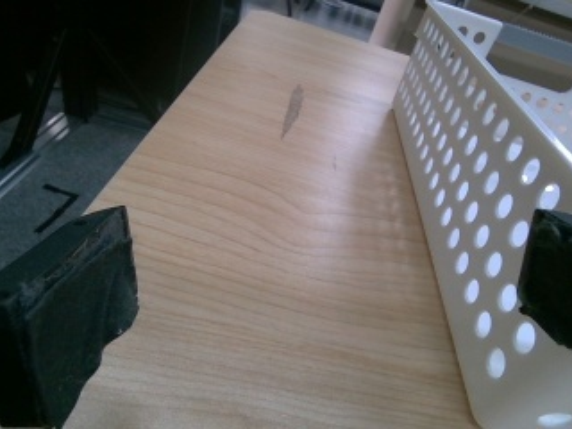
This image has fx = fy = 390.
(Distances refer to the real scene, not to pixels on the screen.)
Measured point to point, point (267,315) and point (242,193) are 0.069 metres apart.
Looking through the camera, point (242,193) is about 0.192 metres away.
Point (267,315) has a depth from the camera of 0.143 metres.
In this image, the depth of point (478,92) is roughly 0.179 metres.
The vector from point (92,390) to point (551,102) has a length of 0.371 metres.
